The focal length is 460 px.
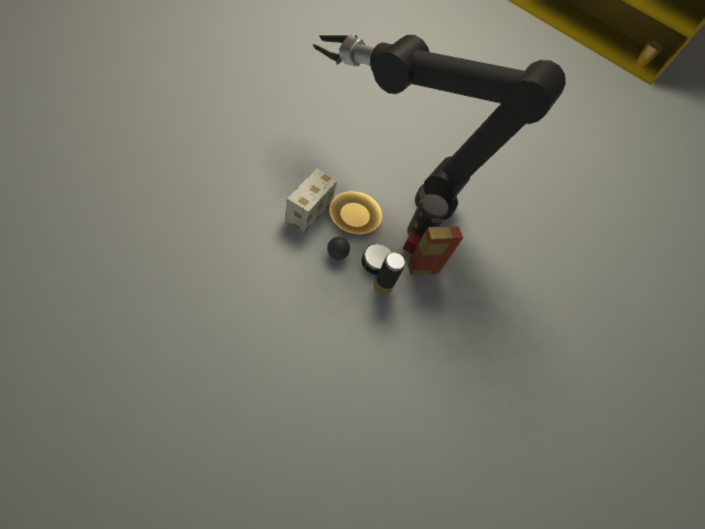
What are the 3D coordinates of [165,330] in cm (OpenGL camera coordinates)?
(-43.5, -15.3, -106.0)

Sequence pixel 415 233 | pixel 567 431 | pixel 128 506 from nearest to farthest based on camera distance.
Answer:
pixel 128 506
pixel 567 431
pixel 415 233

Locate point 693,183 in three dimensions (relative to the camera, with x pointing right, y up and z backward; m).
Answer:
(1.293, 0.307, -1.726)

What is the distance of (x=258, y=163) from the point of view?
1.374 metres

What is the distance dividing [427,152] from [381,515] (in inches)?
43.12

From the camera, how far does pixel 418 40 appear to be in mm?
1077

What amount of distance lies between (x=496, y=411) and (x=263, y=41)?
148.2 centimetres

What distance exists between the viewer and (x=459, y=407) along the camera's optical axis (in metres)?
1.096

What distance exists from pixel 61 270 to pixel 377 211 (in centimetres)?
83.0

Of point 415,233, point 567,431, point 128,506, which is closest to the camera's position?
point 128,506

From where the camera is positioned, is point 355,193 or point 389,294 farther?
point 355,193

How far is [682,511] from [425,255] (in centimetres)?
84.7

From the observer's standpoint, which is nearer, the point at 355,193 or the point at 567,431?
the point at 567,431

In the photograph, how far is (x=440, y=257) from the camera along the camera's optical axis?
1.206 meters

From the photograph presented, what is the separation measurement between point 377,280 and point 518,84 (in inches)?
21.99

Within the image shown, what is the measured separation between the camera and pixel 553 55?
6.619 ft

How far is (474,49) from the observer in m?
1.925

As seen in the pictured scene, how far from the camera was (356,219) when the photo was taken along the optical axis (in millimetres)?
1328

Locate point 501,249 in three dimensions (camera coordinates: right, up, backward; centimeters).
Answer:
(45.2, 4.5, -137.8)

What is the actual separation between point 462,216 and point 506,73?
0.499 meters

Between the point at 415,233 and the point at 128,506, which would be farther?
the point at 415,233

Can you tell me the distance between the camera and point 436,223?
4.080ft

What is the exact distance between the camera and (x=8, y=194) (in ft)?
3.822
